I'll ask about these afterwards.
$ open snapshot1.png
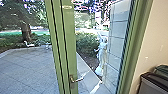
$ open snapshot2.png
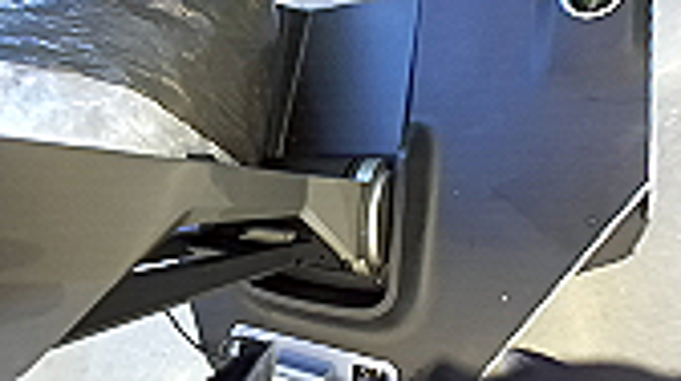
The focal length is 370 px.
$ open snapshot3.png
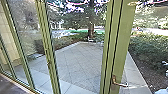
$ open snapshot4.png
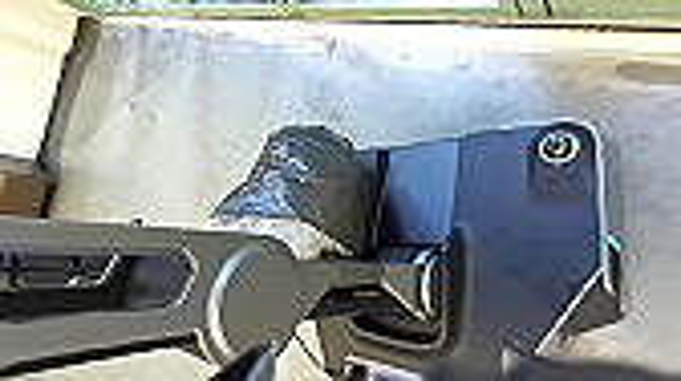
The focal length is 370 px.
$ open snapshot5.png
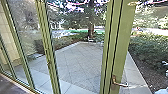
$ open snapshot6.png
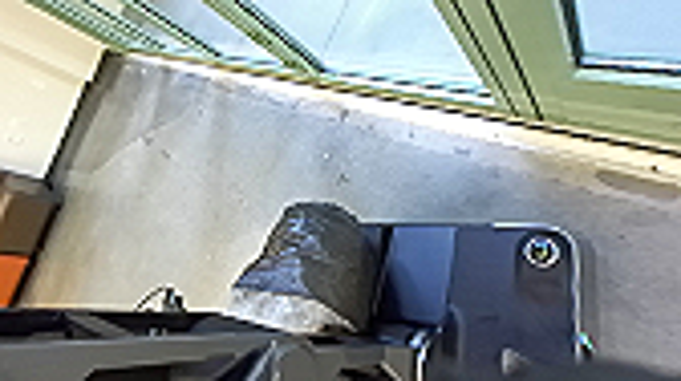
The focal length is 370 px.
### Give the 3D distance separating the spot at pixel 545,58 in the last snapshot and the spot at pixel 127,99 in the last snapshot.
Somewhere around 3137 mm.

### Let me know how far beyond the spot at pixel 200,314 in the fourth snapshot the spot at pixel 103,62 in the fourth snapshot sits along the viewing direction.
Around 2623 mm, I think.

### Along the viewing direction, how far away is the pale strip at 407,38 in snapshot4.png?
1122 mm from the camera.

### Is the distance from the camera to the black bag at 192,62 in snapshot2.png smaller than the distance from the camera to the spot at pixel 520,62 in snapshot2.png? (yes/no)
yes

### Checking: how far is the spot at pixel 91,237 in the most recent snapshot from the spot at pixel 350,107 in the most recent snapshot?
I'd say 2276 mm.

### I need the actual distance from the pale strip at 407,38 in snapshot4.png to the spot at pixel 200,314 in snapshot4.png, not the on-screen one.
approx 1057 mm

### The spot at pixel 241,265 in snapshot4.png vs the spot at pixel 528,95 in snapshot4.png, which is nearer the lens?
The spot at pixel 241,265 in snapshot4.png, it seems.

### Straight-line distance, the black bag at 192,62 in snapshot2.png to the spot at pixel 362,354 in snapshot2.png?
Around 340 mm.

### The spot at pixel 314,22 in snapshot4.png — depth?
Maybe 1399 mm.

